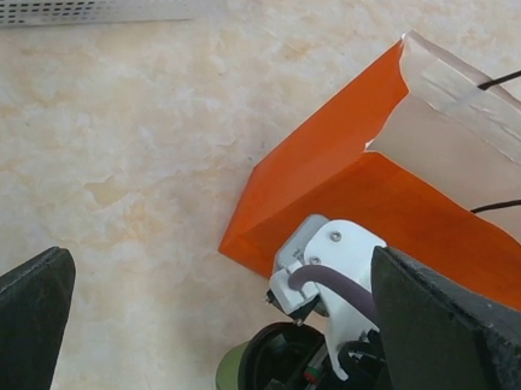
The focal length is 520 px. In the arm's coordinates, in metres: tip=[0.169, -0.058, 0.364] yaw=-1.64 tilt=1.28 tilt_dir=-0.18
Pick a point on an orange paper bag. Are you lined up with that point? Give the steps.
Orange paper bag: at (420, 148)
Spot straight below the gripper: (82, 358)
Gap right in the image ≈ 0.240 m
Gap up in the image ≈ 0.159 m
Image right, in the arm's axes = (cos(yaw), sin(yaw)) = (cos(-1.64), sin(-1.64)) = (-0.069, -0.998)
Image up, in the arm's axes = (-sin(yaw), cos(yaw)) = (0.998, -0.069)
Move = gap right × image right + gap up × image up = 0.240 × (-0.069, -0.998) + 0.159 × (0.998, -0.069) = (0.142, -0.250) m
Target = tip + move = (0.169, -0.058) + (0.142, -0.250) = (0.311, -0.308) m
Distance to move = √(0.142² + (-0.250)²) = 0.288 m
Lined up (within 0.02 m)? 0.288 ≥ 0.02, so no
